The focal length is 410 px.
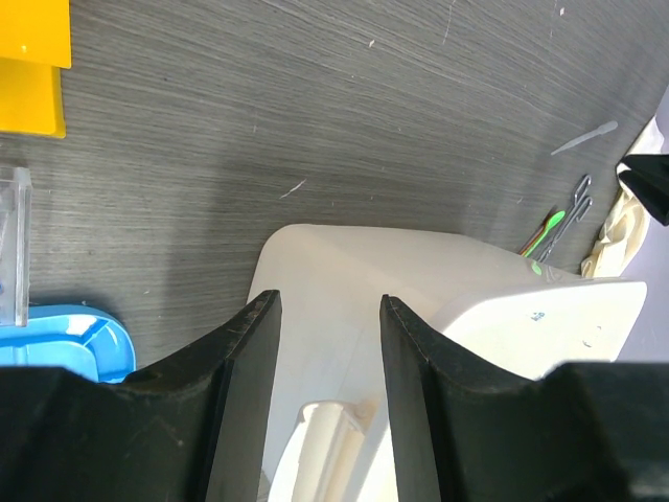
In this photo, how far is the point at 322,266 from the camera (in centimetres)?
26.3

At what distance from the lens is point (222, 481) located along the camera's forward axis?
0.078 metres

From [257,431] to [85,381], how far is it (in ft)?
0.250

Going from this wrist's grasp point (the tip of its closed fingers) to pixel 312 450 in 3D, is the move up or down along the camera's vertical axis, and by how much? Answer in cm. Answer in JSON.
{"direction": "down", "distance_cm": 8.6}

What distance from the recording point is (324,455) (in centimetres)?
21.7

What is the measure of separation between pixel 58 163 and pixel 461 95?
13.03 inches

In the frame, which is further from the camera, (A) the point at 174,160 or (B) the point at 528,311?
(A) the point at 174,160

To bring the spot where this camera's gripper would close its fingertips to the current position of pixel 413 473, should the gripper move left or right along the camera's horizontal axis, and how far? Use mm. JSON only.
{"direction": "right", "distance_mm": 19}

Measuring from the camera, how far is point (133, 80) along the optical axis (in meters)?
0.224

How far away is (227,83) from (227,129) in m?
0.028

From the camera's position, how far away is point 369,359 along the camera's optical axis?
21.2 cm

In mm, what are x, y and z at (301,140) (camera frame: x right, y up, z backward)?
(-24, 82, -302)

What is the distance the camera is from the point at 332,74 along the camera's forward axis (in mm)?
296

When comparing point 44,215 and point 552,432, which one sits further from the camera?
point 44,215

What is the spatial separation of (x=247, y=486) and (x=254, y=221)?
0.227 metres

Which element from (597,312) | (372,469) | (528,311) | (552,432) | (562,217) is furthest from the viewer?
(562,217)

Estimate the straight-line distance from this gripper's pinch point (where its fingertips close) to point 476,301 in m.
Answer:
0.074

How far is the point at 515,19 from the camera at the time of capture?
38.9 centimetres

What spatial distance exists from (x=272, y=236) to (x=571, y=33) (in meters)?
0.411

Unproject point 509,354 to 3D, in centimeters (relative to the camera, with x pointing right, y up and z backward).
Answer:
(19.7, -11.4, -46.0)

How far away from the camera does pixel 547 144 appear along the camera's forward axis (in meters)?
0.511

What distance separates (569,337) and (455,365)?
1.304 feet

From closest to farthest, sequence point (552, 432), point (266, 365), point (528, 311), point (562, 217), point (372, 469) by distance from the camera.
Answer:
point (552, 432) → point (266, 365) → point (372, 469) → point (528, 311) → point (562, 217)

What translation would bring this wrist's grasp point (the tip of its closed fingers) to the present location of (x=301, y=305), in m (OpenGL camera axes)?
(-0.019, -0.017, -0.115)

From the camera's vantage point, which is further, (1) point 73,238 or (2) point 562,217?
(2) point 562,217

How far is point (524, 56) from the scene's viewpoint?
418 mm

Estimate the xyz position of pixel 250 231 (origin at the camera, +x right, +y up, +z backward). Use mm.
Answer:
(-63, 16, -306)
